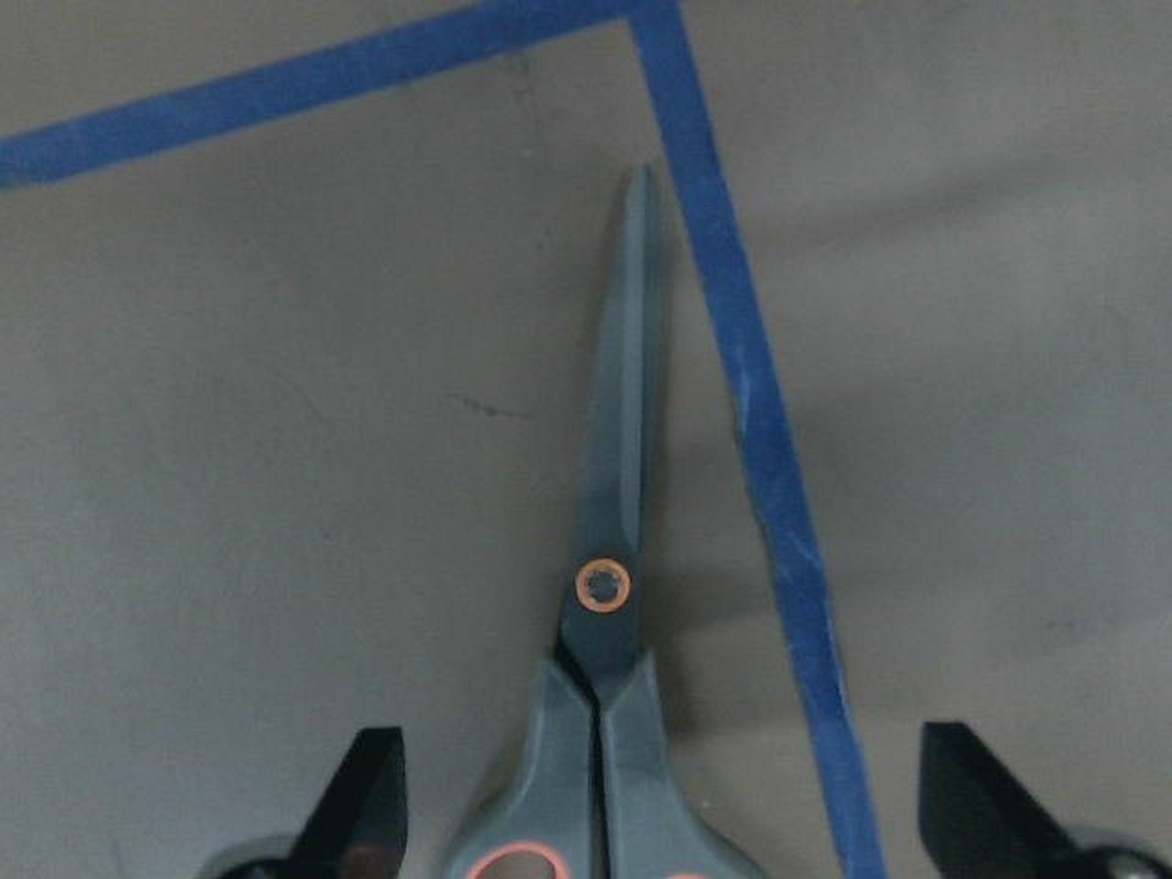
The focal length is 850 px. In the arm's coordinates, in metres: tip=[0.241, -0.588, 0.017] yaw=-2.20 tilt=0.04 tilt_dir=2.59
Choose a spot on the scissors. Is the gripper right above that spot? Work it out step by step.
Scissors: pixel (592, 806)
Going straight down, the gripper lands at: (651, 716)
Gap right in the picture ≈ -0.012 m
Gap up in the picture ≈ -0.020 m
Picture right, in the arm's axes = (cos(yaw), sin(yaw)) = (cos(-2.20), sin(-2.20)) = (-0.589, -0.808)
Picture up, in the arm's axes = (-sin(yaw), cos(yaw)) = (0.808, -0.589)
Move = gap right × picture right + gap up × picture up = -0.012 × (-0.589, -0.808) + (-0.020) × (0.808, -0.589) = (-0.009, 0.021) m
Target = tip + move = (0.241, -0.588) + (-0.009, 0.021) = (0.232, -0.567) m
Length of the move = √((-0.009)² + 0.021²) = 0.023 m
Lined up (within 0.02 m)? 0.023 ≥ 0.02, so no
